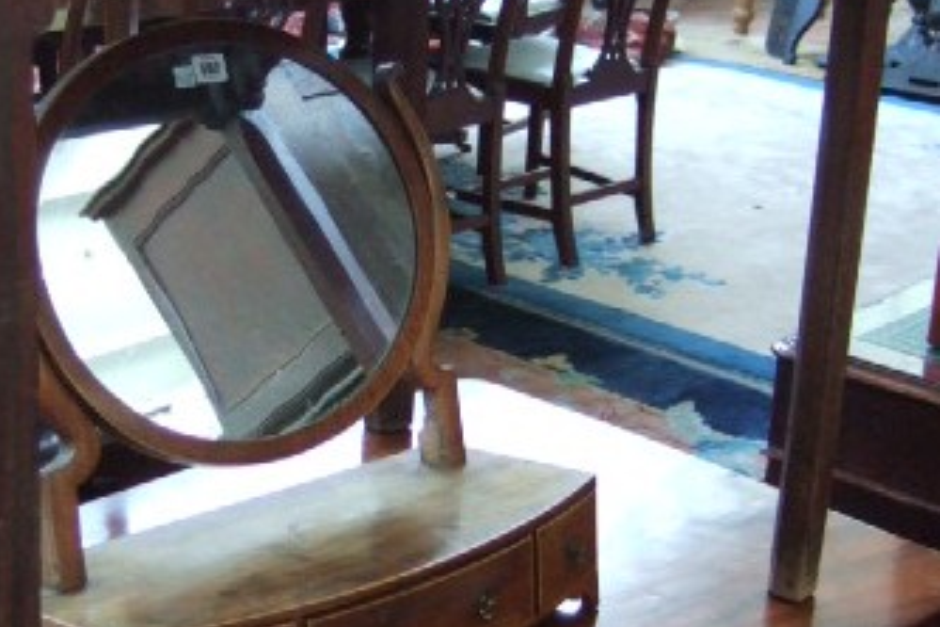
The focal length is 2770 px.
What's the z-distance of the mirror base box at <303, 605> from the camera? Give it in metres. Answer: 1.95 metres
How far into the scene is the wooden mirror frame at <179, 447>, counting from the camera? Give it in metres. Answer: 2.08 metres
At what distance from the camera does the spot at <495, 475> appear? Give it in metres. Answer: 2.18 metres
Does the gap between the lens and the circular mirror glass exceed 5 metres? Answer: no
